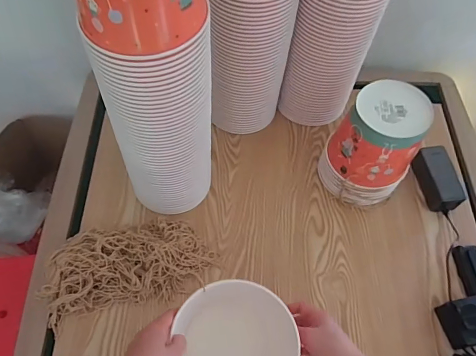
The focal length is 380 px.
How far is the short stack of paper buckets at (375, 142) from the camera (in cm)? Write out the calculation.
Edges: (408, 83), (343, 200)
Actual size ≈ 25.7 cm
Size in the image = √((408 - 343)² + (200 - 83)²) = 134 px
Distance = focal length · actual size / size in the image = 380 · 25.7 / 134 = 72.9 cm
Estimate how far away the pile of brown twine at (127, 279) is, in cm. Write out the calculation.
Edges: (42, 296), (210, 249)
Actual size ≈ 32.1 cm
Size in the image = √((210 - 42)² + (296 - 249)²) = 174 px
Distance = focal length · actual size / size in the image = 380 · 32.1 / 174 = 70.1 cm
